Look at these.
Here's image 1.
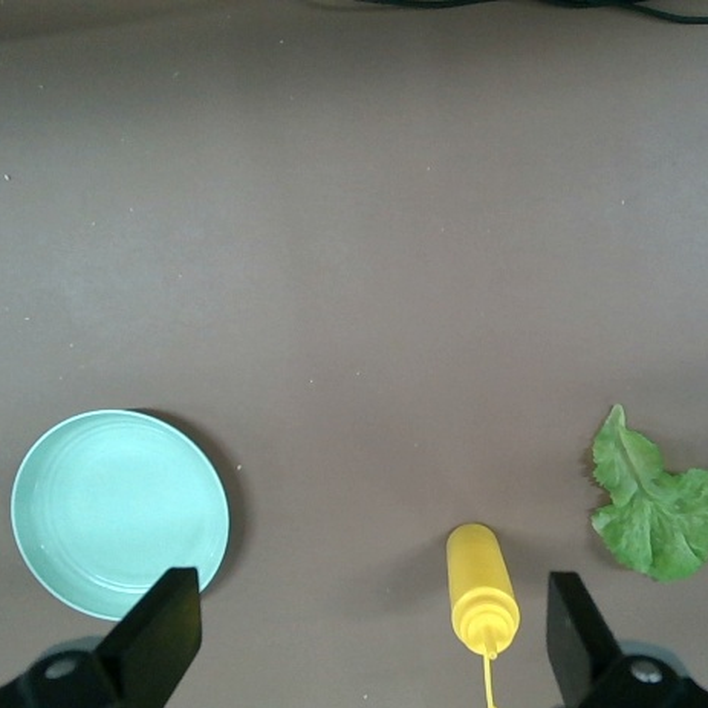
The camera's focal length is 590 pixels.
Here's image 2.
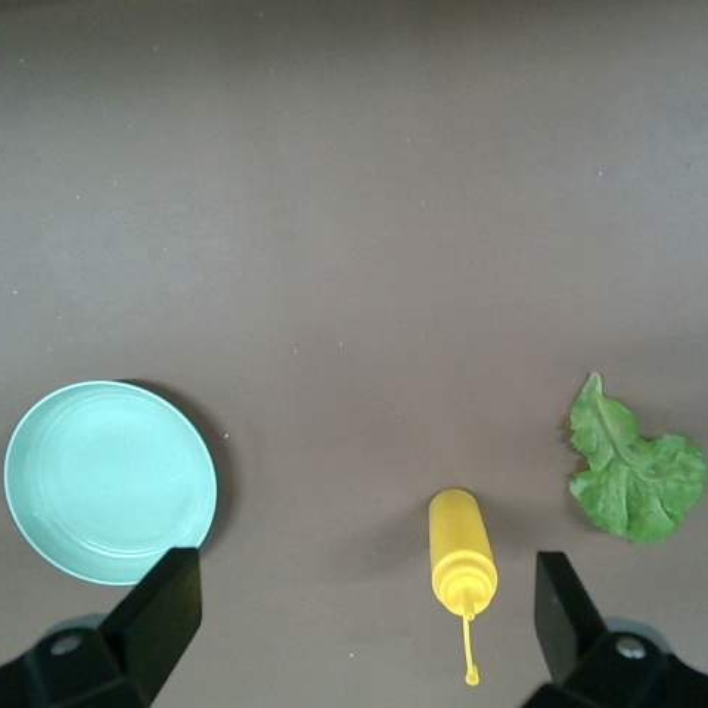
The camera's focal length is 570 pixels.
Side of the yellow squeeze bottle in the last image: right.
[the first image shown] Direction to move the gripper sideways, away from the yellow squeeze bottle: left.
